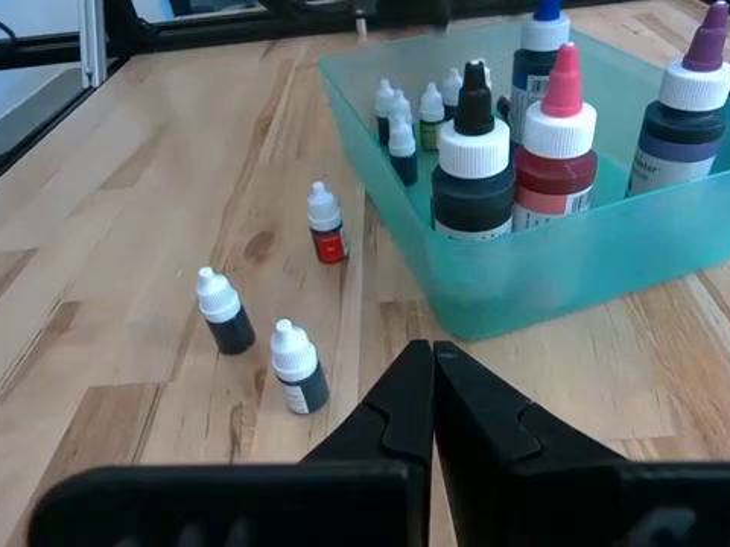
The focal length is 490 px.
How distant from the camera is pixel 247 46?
63.6cm

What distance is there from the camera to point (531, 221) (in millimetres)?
212

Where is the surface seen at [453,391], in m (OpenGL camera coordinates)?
(0.015, -0.019, -0.080)

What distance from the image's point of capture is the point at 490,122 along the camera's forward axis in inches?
7.25

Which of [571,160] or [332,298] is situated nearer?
[571,160]

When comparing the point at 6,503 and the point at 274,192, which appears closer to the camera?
the point at 6,503

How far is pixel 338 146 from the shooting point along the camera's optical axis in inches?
15.89

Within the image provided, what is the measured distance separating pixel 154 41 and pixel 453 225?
61.5 cm

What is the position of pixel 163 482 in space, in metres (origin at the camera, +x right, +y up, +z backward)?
(-0.014, -0.015, -0.036)

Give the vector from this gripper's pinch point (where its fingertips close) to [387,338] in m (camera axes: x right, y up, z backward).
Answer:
(-0.005, -0.013, -0.136)

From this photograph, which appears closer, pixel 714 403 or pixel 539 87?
pixel 714 403

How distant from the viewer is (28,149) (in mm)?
472

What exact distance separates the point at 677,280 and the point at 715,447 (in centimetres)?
9.4

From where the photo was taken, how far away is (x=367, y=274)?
283 millimetres

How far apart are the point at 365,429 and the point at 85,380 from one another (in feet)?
0.76

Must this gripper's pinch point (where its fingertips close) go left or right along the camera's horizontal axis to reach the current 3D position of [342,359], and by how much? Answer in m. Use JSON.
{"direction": "left", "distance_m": 0.026}

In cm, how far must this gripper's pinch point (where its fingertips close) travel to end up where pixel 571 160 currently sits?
12.4

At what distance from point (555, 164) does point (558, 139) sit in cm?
1.0

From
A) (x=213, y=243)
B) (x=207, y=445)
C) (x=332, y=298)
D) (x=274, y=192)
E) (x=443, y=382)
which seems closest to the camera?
(x=443, y=382)

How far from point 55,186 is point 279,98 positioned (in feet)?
0.70

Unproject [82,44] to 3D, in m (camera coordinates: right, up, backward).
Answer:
(-0.330, 0.269, -0.595)

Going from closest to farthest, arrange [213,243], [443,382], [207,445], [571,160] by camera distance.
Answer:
[443,382], [571,160], [207,445], [213,243]

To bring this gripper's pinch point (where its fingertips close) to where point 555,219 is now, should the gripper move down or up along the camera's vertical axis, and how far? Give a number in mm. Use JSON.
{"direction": "up", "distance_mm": 40}

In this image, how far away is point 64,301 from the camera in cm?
30.0

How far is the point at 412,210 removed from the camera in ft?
0.71

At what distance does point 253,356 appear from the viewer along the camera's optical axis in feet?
0.81

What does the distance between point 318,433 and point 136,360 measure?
109 mm
